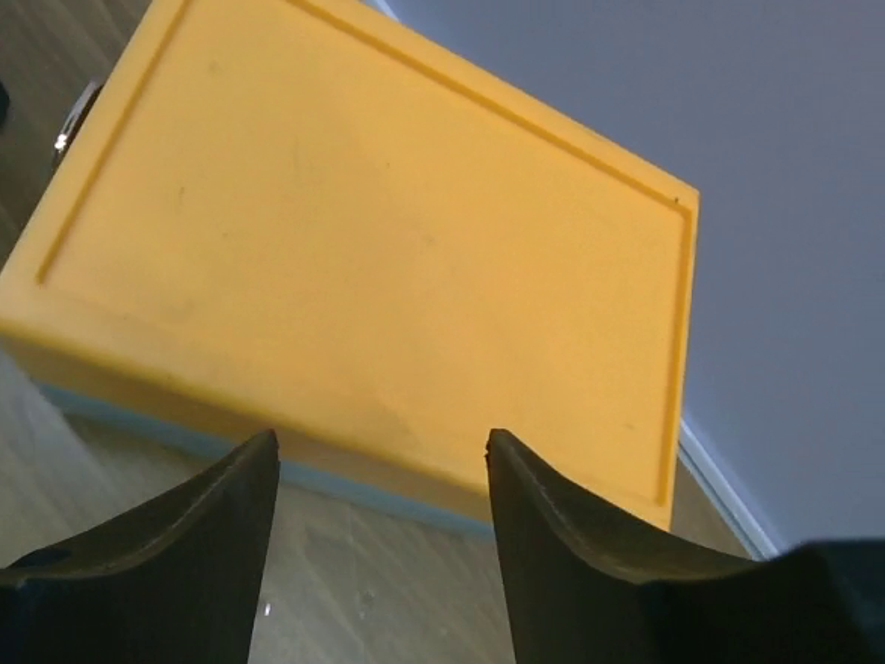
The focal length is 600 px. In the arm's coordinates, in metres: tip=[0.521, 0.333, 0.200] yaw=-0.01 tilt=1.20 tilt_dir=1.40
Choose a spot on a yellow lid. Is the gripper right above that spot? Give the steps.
Yellow lid: at (308, 227)
Spot straight below the gripper: (342, 461)
Offset right in the picture ≈ -0.013 m
Offset up in the picture ≈ 0.076 m
Picture right, in the arm's axes = (cos(yaw), sin(yaw)) = (cos(-0.01), sin(-0.01)) = (1.000, -0.010)
Picture up, in the arm's axes = (-sin(yaw), cos(yaw)) = (0.010, 1.000)
Move = offset right × picture right + offset up × picture up = -0.013 × (1.000, -0.010) + 0.076 × (0.010, 1.000) = (-0.012, 0.076) m
New position = tip + move = (0.521, 0.333) + (-0.012, 0.076) = (0.509, 0.409) m
Length of the move = √((-0.012)² + 0.076²) = 0.077 m
Lined up (within 0.02 m)? 0.077 ≥ 0.02, so no
